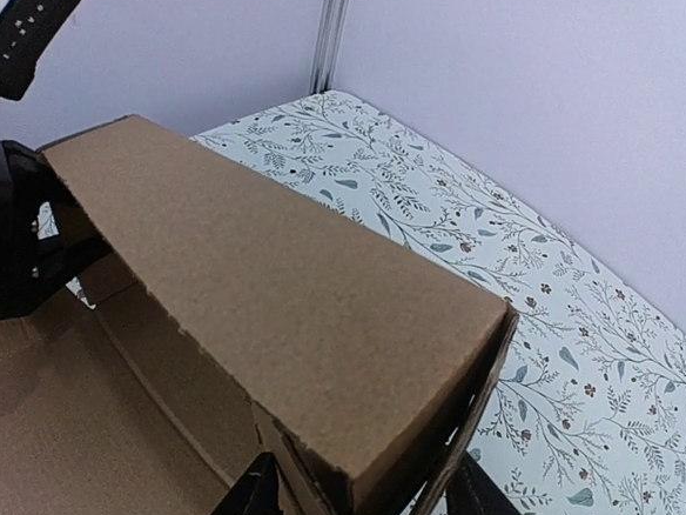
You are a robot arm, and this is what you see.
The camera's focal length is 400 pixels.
depth reading for the spot at x=335, y=108	66.5 cm.
depth order the spot at x=172, y=469 vs the spot at x=596, y=271 - farther	The spot at x=596, y=271.
camera range to the spot at x=47, y=282	14.5 cm.
Euclidean the spot at x=194, y=60–the spot at x=483, y=275	49.8 cm.
relative depth the spot at x=449, y=188 wrt the spot at x=483, y=275	10.4 cm.
measured depth of the spot at x=194, y=60	51.3 cm.
